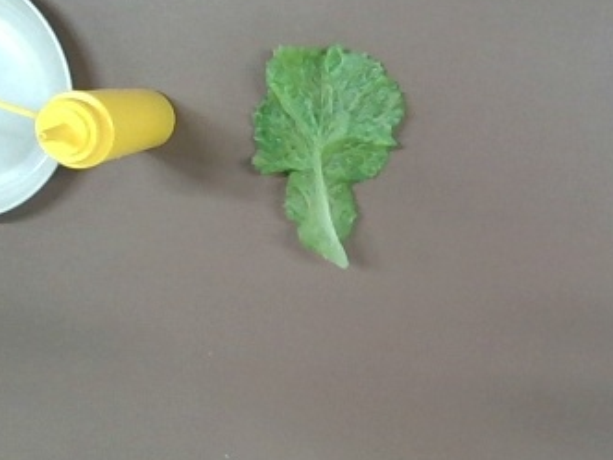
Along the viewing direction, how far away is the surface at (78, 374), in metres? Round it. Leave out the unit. 0.64
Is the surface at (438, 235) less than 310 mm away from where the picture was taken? no
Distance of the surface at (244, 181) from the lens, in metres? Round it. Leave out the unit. 0.59
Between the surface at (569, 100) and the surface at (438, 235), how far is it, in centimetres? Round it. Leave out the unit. 15
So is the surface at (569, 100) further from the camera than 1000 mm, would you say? no
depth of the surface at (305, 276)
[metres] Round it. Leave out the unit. 0.60
